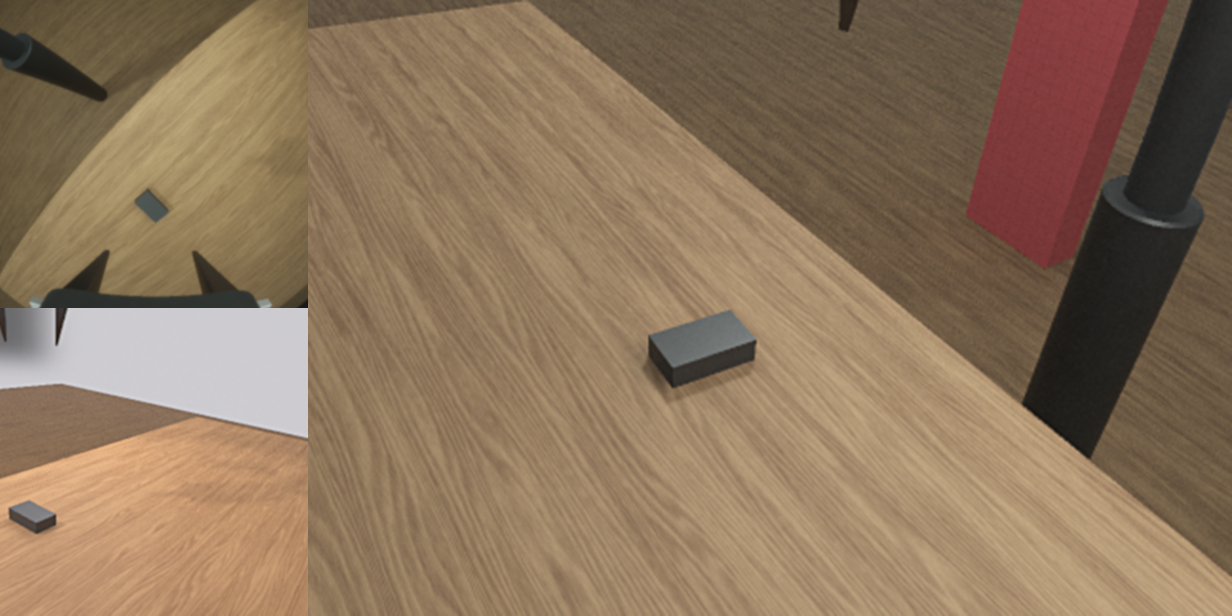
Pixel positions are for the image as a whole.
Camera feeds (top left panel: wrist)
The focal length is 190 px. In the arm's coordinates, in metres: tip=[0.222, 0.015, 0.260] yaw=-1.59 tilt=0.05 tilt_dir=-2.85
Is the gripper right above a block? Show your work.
Block: pixel (151, 206)
Going straight down, the gripper lands at: (149, 173)
Gap right in the picture ~ 0.004 m
Gap up in the picture ~ -0.062 m
Picture right, in the arm's axes = (cos(yaw), sin(yaw)) = (cos(-1.59), sin(-1.59)) = (-0.019, -1.000)
Picture up, in the arm's axes = (-sin(yaw), cos(yaw)) = (1.000, -0.019)
Move = gap right * picture right + gap up * picture up = 0.004 * (-0.019, -1.000) + (-0.062) * (1.000, -0.019) = (-0.062, -0.003) m
Goal = tip + move = (0.222, 0.015) + (-0.062, -0.003) = (0.160, 0.012) m
Distance to move = sqrt((-0.062)**2 + (-0.003)**2) = 0.062 m
Lined up (within 0.02 m)? 0.062 >= 0.02, so no
